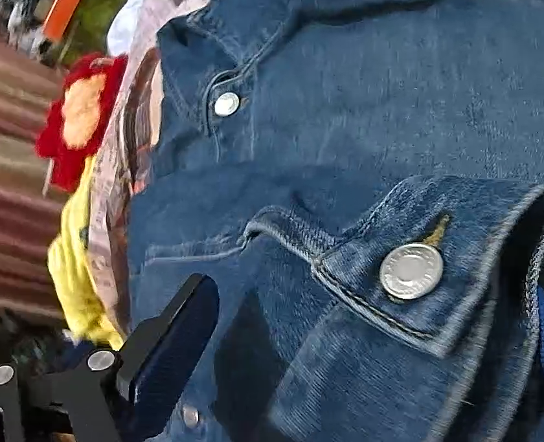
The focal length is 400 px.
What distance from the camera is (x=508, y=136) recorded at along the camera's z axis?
12.5 centimetres

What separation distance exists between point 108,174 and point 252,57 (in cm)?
38.3

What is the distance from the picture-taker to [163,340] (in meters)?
0.10

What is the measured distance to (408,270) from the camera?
97 mm

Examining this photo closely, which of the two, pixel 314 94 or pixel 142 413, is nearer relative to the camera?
pixel 142 413

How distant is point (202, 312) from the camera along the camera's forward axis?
0.11m

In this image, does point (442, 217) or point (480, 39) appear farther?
point (480, 39)

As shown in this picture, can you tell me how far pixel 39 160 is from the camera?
166.8 cm

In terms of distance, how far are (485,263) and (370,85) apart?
12.2 cm

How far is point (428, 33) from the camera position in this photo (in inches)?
6.34

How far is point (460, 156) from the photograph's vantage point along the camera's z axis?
138mm

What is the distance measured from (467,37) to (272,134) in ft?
0.39

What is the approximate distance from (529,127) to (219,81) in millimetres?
214

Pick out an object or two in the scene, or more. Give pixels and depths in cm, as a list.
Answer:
- jacket (460, 90): 14.5 cm
- buttoned sleeve cuff (415, 278): 9.5 cm

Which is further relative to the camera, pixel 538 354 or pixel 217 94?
pixel 217 94

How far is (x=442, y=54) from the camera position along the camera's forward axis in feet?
0.51

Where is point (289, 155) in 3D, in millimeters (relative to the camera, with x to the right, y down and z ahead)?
(9, -35, 211)

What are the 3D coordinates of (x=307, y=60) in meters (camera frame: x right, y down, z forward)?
(0.018, -0.091, 0.214)
